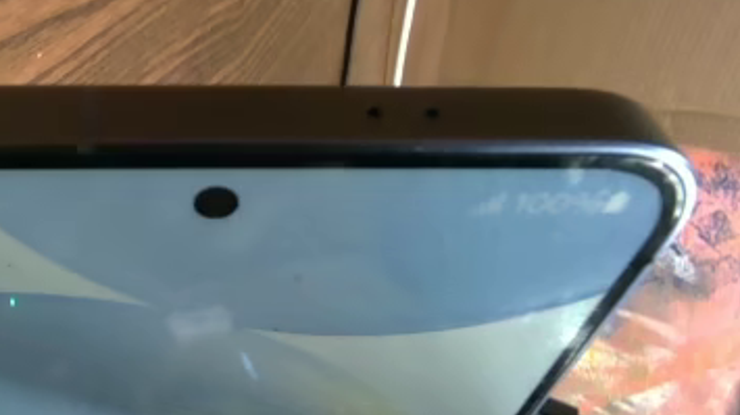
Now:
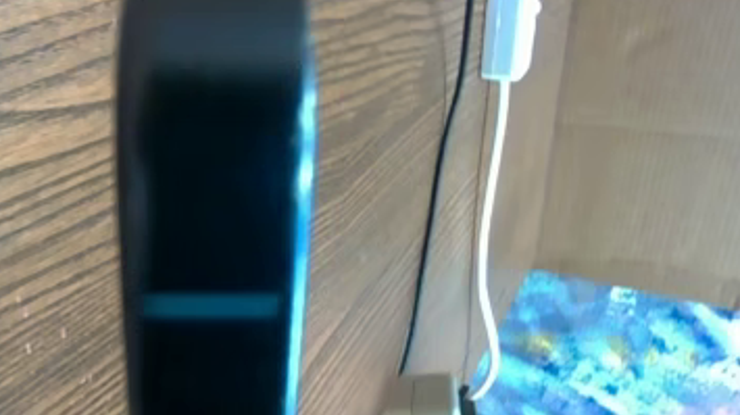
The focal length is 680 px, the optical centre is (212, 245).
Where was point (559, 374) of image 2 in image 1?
hidden
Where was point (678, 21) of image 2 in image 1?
out of view
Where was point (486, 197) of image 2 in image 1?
[401, 32]
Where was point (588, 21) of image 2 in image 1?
out of view
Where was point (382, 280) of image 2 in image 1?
hidden
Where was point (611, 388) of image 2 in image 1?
hidden
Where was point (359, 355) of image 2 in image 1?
hidden
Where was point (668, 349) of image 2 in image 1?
hidden
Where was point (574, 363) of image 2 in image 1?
hidden
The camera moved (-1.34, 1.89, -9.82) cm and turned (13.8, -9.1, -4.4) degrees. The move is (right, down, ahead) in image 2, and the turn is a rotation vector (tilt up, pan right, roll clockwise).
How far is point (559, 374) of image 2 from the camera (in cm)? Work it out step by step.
In image 1: hidden, so can't triangulate
Depth ≈ 102.3 cm
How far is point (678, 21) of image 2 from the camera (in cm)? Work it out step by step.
In image 1: out of view, so can't triangulate
Depth ≈ 76.2 cm
